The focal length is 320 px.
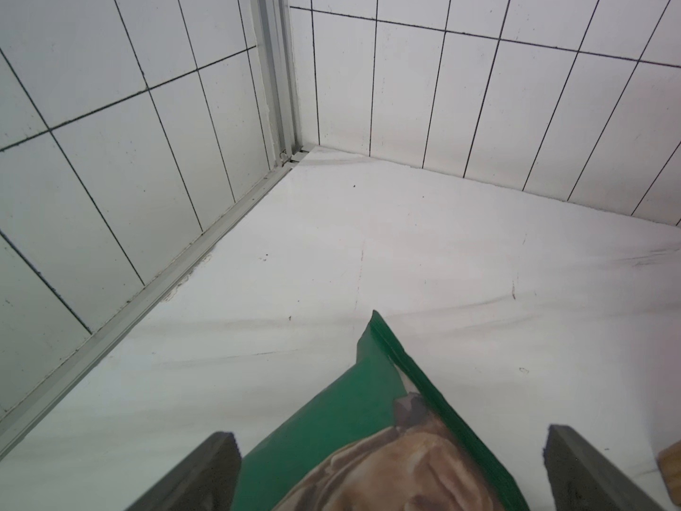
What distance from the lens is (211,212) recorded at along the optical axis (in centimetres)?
38.5

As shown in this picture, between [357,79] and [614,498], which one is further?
[357,79]

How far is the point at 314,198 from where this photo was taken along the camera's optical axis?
1.221 ft

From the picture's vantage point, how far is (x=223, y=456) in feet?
0.31

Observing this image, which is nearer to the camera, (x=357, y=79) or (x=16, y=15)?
(x=16, y=15)

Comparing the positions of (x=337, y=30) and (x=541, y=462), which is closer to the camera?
(x=541, y=462)

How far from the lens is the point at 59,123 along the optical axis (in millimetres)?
239

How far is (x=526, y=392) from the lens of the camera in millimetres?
201

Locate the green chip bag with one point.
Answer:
[350,418]

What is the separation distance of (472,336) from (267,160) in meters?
0.35

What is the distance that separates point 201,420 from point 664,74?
0.48 m

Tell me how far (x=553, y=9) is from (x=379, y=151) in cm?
22.6

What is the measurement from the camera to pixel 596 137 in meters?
0.33

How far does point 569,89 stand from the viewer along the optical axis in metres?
0.31

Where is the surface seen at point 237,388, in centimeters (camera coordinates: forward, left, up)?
(20.8, 6.4, -7.9)

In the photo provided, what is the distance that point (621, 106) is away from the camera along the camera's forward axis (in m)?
0.30

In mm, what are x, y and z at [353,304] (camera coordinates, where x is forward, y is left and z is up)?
(253, -12, -36)

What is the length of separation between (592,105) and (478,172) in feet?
0.43
